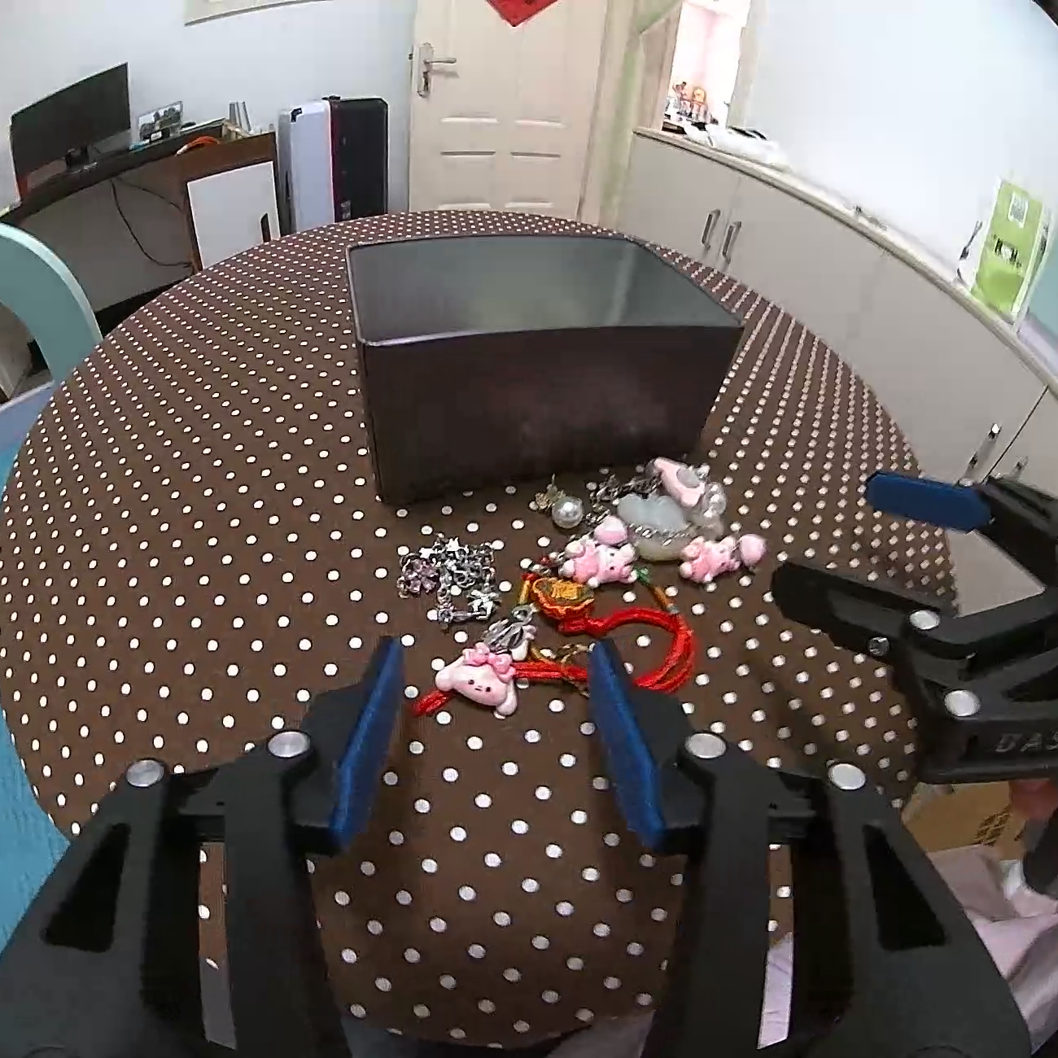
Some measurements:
Operator: From this photo, how wide is the pink pig charm at (479, 674)? I need it in centimetres.
Robot: 2.0 cm
